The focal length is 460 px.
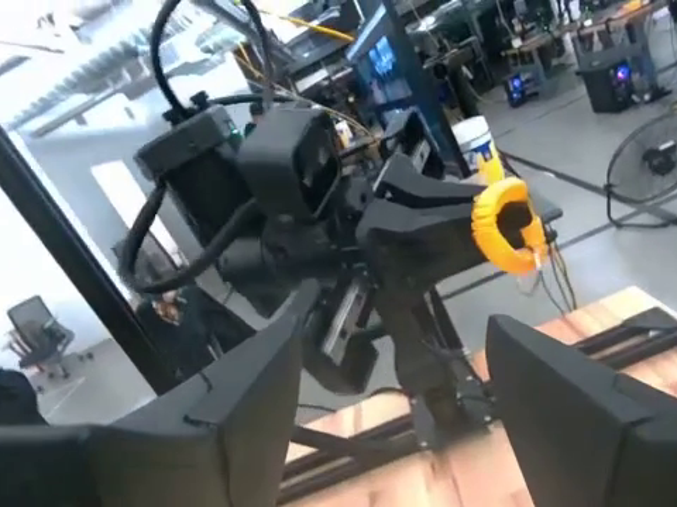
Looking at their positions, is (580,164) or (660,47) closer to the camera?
(580,164)

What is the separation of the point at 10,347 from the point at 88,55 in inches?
124.31

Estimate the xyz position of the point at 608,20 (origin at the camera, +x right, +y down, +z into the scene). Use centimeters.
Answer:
(287.2, -247.8, 471.5)

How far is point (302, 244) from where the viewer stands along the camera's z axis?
0.870ft

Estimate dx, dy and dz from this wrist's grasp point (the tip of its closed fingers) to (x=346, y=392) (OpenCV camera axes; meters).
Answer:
(-0.010, 0.049, 0.116)

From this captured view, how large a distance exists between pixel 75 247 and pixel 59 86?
5.212 metres

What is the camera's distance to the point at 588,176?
3.550 metres

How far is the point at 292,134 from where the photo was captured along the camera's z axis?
0.232 metres

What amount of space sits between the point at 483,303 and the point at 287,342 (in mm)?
2698

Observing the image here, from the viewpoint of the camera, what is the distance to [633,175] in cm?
256.8

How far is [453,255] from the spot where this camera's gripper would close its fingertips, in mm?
134

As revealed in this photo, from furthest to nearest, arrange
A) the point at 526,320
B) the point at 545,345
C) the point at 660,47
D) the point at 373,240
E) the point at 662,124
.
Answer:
the point at 660,47, the point at 662,124, the point at 526,320, the point at 373,240, the point at 545,345

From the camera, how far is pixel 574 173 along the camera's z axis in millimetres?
3721

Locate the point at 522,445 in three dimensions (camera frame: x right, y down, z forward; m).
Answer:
(0.036, 0.037, 0.087)

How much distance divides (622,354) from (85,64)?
5.433 m

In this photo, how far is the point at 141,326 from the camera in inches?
26.74

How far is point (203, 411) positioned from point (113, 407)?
160.82 inches

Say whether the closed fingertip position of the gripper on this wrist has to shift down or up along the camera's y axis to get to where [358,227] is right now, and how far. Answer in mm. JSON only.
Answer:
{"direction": "up", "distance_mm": 32}

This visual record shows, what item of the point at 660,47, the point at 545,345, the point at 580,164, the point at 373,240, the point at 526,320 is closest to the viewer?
the point at 545,345

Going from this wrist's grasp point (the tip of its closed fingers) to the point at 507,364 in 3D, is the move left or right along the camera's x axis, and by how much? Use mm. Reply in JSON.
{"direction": "right", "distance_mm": 21}

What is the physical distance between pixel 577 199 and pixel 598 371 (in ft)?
12.216

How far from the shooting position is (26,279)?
4.905 meters

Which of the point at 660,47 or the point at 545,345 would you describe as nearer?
the point at 545,345

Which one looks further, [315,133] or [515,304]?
[515,304]

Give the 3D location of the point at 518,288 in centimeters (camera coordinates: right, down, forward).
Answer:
(104.1, 20.0, 259.7)

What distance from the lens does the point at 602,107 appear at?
4888mm

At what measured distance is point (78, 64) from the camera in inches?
184.59
